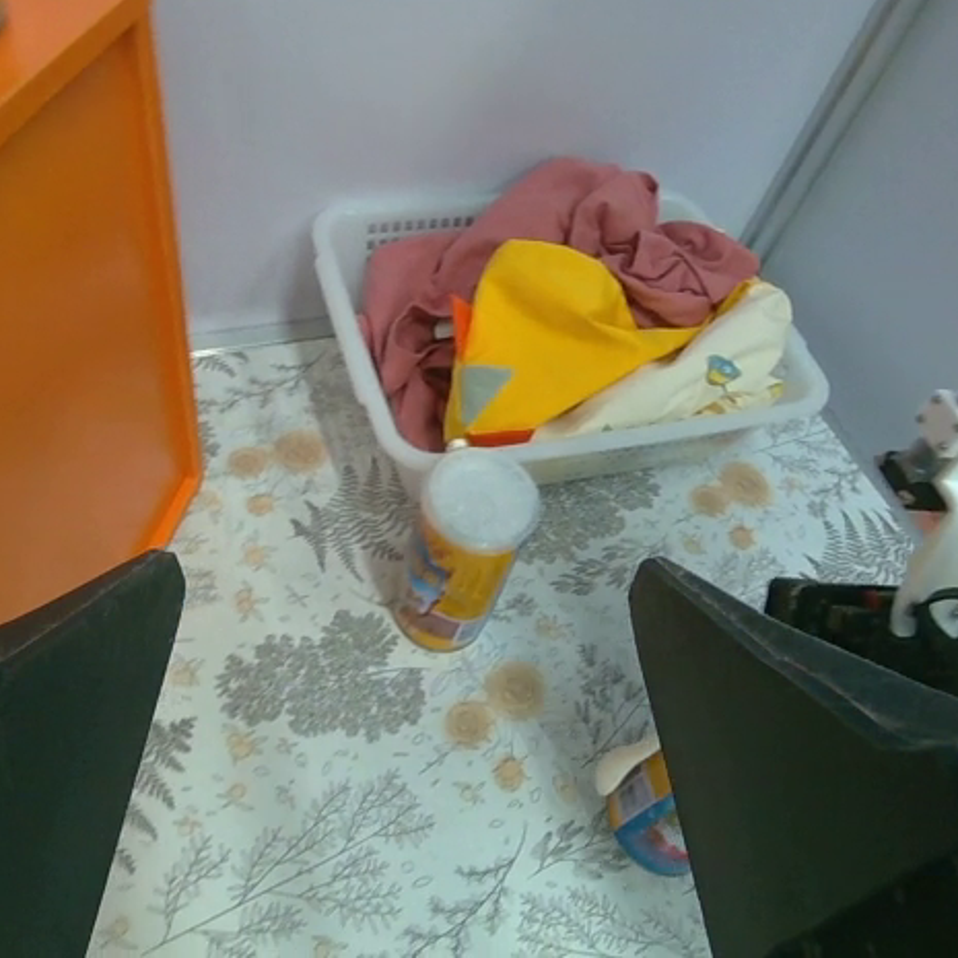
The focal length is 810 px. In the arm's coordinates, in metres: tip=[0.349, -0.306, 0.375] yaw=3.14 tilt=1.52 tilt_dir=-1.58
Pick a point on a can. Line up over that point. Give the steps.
Can: at (479, 516)
Spot straight below the gripper: (284, 902)
Gap right in the image: about 0.081 m
Gap up in the image: about 0.167 m
Image right, in the arm's axes = (cos(yaw), sin(yaw)) = (cos(3.14), sin(3.14)) = (-1.000, 0.002)
Image up, in the arm's axes = (-sin(yaw), cos(yaw)) = (-0.002, -1.000)
Move = gap right * image right + gap up * image up = 0.081 * (-1.000, 0.002) + 0.167 * (-0.002, -1.000) = (-0.081, -0.167) m
New position = tip + move = (0.349, -0.306) + (-0.081, -0.167) = (0.268, -0.473) m
Length of the move = sqrt((-0.081)^2 + (-0.167)^2) = 0.186 m
Lined up already (within 0.02 m)? 0.186 >= 0.02, so no
